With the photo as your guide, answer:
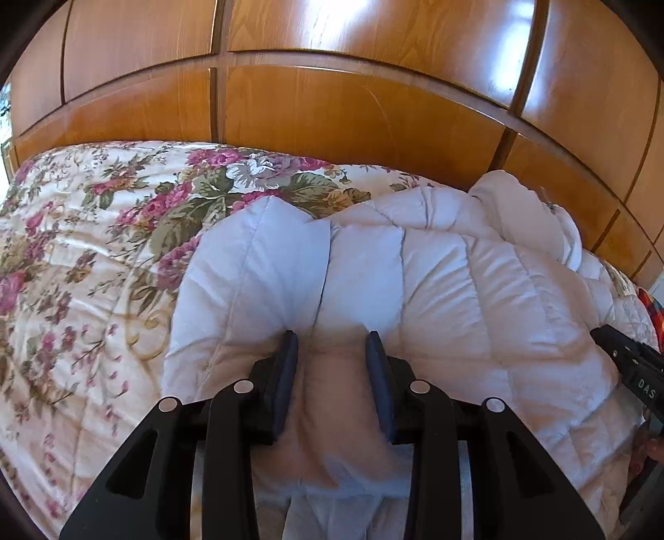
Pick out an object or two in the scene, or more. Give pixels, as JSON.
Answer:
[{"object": "floral bedspread", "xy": [75, 258]}]

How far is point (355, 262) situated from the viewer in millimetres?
154

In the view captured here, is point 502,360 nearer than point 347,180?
Yes

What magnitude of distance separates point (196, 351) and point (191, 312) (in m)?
0.020

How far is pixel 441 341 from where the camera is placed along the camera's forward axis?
12.9 cm

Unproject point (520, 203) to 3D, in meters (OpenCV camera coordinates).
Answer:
(0.202, -0.079, 0.212)

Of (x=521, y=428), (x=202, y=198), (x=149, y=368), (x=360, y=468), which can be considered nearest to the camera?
(x=521, y=428)

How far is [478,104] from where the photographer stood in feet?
0.769

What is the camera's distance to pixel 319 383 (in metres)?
0.113

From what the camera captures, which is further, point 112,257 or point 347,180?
point 347,180

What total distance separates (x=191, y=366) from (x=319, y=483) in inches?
2.89

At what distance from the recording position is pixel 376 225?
0.178 metres

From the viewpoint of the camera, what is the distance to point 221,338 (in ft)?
0.351

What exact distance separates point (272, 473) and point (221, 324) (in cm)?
7.0

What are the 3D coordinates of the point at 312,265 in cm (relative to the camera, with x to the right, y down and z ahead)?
(-1.1, -0.6, 14.7)

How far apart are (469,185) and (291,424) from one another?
14.55 inches

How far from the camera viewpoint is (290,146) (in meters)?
0.306

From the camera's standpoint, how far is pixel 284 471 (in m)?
0.077
